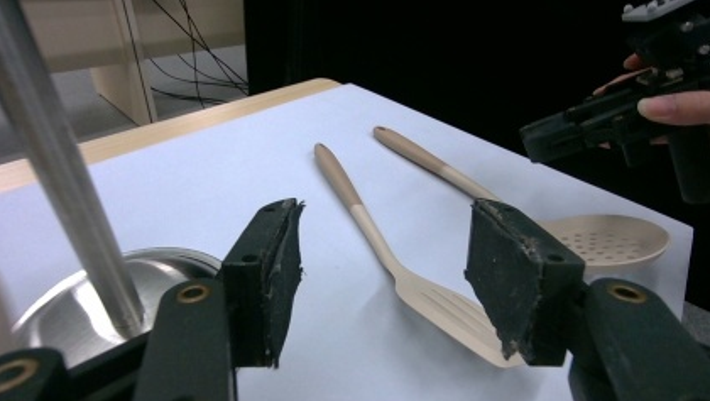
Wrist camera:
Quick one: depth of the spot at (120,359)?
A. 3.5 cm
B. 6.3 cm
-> B.
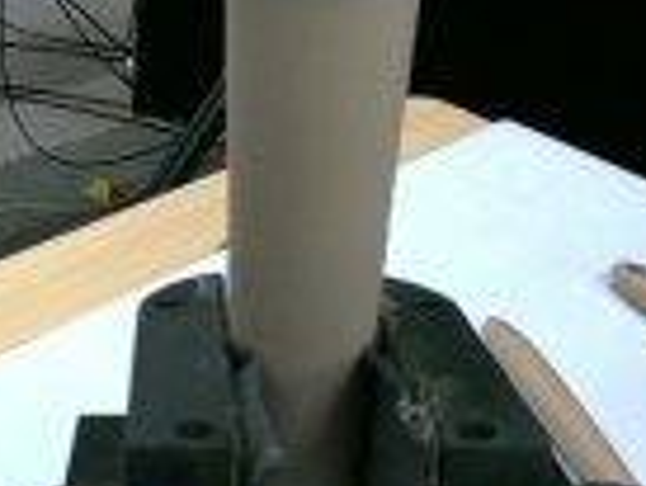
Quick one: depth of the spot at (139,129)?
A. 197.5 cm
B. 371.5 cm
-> A.
